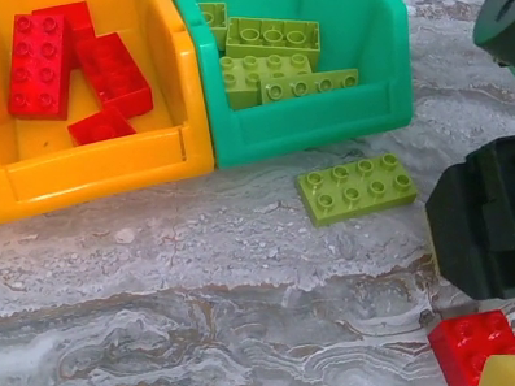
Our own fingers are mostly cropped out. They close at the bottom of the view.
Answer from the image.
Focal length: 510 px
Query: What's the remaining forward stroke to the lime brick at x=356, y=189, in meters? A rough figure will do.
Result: about 0.19 meters
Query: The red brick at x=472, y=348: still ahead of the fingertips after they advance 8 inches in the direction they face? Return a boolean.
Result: false
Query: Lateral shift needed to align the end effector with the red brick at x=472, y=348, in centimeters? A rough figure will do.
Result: right: 11 centimeters
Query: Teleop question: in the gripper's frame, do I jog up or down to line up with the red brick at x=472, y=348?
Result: down
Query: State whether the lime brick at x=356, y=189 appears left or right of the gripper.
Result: right
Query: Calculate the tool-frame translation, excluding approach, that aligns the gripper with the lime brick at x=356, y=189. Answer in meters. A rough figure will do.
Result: right: 0.07 meters, then down: 0.05 meters
